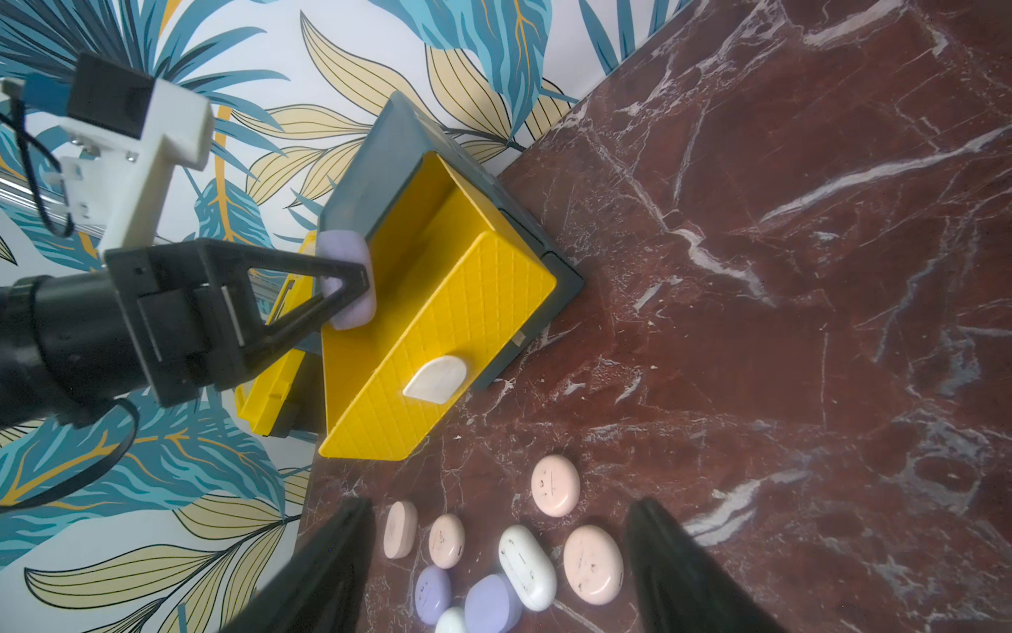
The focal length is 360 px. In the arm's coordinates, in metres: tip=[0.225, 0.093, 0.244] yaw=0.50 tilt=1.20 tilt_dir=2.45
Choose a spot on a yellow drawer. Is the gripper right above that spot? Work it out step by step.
Yellow drawer: pixel (461, 280)
Going straight down, the gripper lands at: (744, 547)
Error right in the image ≈ -0.057 m
Error up in the image ≈ 0.120 m
Image right, in the arm's axes = (cos(yaw), sin(yaw)) = (cos(0.50), sin(0.50)) = (0.878, 0.479)
Image up, in the arm's axes = (-sin(yaw), cos(yaw)) = (-0.479, 0.878)
Move = error right × image right + error up × image up = -0.057 × (0.878, 0.479) + 0.120 × (-0.479, 0.878) = (-0.108, 0.078) m
Target = tip + move = (0.225, 0.093) + (-0.108, 0.078) = (0.117, 0.171) m
Distance to move = √((-0.108)² + 0.078²) = 0.133 m
Lined up (within 0.02 m)? 0.133 ≥ 0.02, so no
